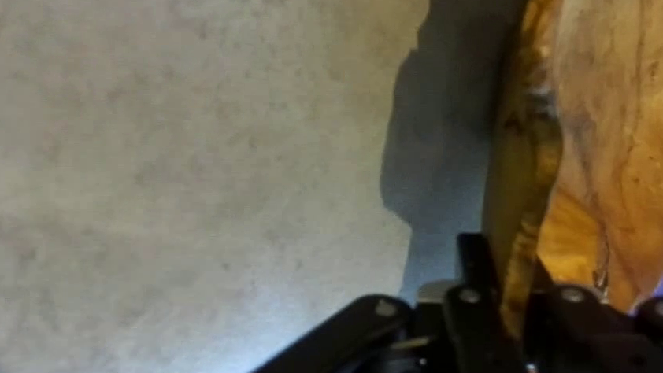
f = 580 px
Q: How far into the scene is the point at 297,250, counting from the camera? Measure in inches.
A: Approx. 5.5 inches
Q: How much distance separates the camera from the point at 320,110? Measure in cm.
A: Approx. 14.2 centimetres
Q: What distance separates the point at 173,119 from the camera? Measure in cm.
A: Approx. 11.1 centimetres
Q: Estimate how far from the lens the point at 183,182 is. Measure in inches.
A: Approx. 4.5 inches
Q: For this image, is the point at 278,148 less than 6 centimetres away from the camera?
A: No
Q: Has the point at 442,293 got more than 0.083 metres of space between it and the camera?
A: Yes
